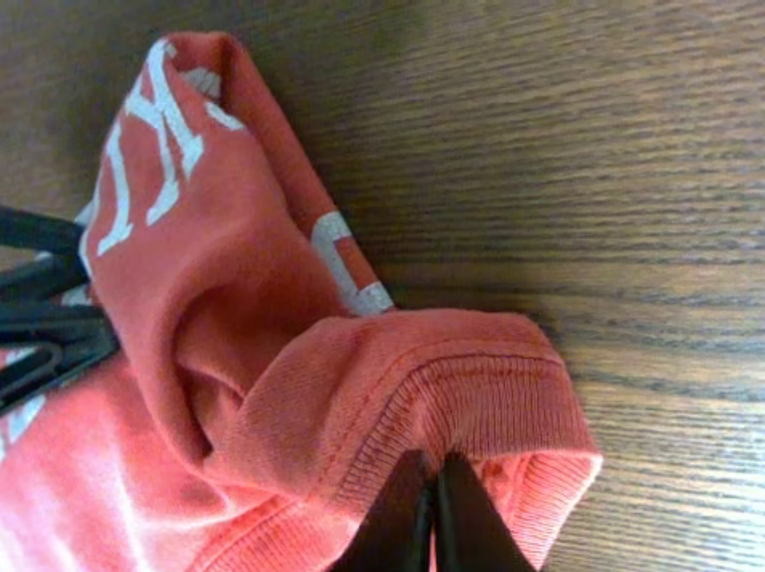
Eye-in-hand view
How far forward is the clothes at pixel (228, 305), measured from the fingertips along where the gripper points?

The forward offset of the clothes at pixel (228, 305) from the gripper's fingertips along the gripper's pointing direction is 27 mm.

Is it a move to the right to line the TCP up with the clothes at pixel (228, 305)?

nope

